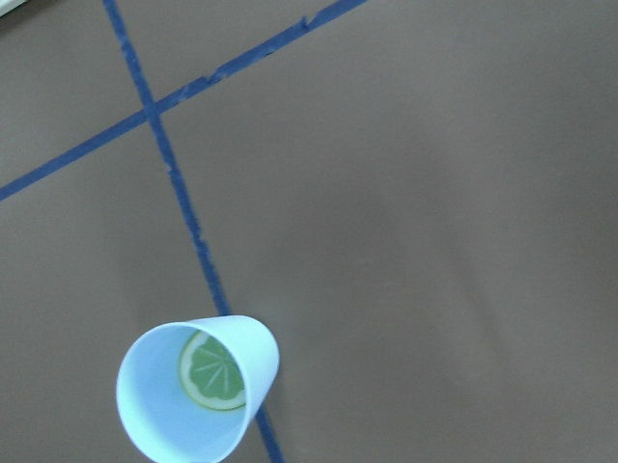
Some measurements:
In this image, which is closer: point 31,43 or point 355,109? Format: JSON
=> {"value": "point 355,109"}
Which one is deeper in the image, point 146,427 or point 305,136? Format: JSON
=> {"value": "point 305,136"}
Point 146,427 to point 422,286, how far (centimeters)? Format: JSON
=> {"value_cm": 18.3}
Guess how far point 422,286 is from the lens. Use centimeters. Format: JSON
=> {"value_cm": 28.8}
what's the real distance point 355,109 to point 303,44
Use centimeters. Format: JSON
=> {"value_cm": 5.9}
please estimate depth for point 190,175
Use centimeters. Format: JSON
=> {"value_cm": 32.7}
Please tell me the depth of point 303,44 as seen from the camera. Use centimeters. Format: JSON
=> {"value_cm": 30.7}
